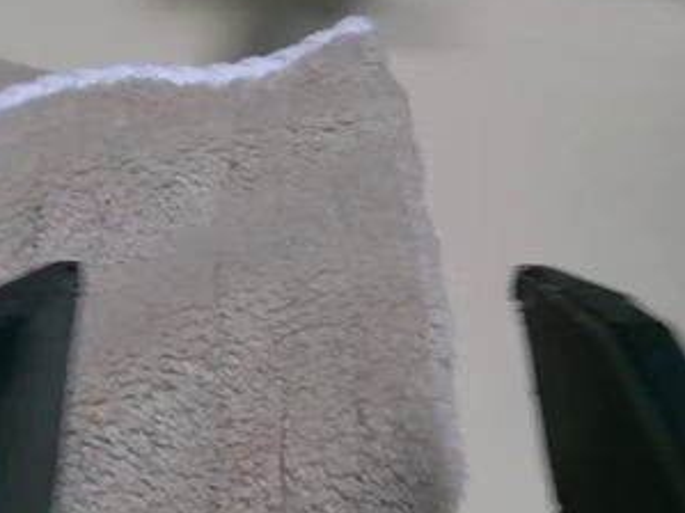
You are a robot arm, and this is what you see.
Q: Let me know the depth of the point at (589,383). In centimetres, please.
A: 11.0 cm
Q: Need the farther of the point at (392,19) and the point at (631,326) from the camera.
A: the point at (392,19)
Q: Depth reading at the point at (459,241), in centimetres?
A: 26.2 cm
Q: Need to know the nearer one: the point at (115,461) or the point at (654,113).
A: the point at (115,461)
Q: So how far away from us is the point at (619,156) in this picture, in centimetres?
A: 29.6 cm
Q: In the actual world, the point at (459,241) is how far from the point at (115,461), in centimetres?
A: 12.9 cm
Q: Estimate how far the point at (654,113) lies from the point at (631,326) in the physical scene. In centimetres, please.
A: 22.5 cm
